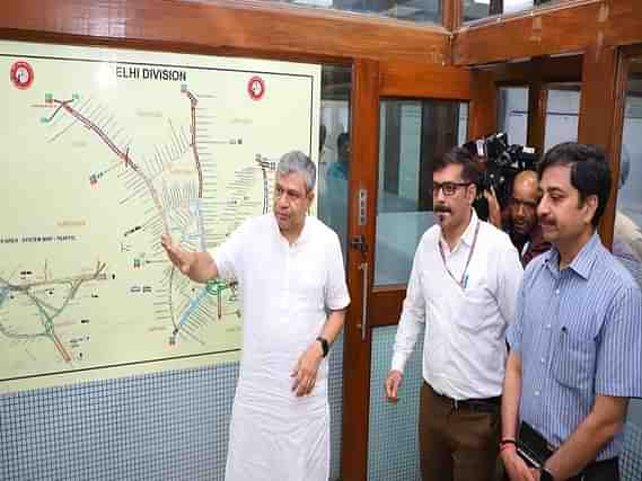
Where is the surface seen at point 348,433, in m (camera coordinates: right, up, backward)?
(0.12, -0.85, -2.65)

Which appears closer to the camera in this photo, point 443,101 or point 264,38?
point 264,38

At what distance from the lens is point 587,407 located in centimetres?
153

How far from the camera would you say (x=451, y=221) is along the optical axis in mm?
2036

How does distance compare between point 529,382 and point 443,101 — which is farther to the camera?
point 443,101

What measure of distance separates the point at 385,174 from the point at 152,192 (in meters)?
1.01

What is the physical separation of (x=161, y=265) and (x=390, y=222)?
3.41 feet

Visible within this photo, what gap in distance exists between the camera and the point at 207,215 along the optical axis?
2.31 meters

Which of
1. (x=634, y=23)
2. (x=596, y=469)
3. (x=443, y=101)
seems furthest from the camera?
(x=443, y=101)

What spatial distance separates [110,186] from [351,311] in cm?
110

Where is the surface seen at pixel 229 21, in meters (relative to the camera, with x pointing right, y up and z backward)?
(-0.34, 0.80, -2.20)

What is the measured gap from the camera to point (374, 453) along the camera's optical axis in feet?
9.17

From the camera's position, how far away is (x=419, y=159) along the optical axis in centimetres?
275

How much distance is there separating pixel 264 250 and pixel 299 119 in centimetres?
68

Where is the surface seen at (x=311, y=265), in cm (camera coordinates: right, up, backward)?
(-3, -8, -204)

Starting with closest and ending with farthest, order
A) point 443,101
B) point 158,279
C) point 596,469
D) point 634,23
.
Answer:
1. point 596,469
2. point 634,23
3. point 158,279
4. point 443,101

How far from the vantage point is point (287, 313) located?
200cm

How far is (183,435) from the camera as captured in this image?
7.85 feet

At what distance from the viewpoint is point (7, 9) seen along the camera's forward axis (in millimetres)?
1874

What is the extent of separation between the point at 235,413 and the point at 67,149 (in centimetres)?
109

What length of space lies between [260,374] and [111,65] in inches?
46.8

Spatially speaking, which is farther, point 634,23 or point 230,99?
point 230,99

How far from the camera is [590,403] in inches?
59.9
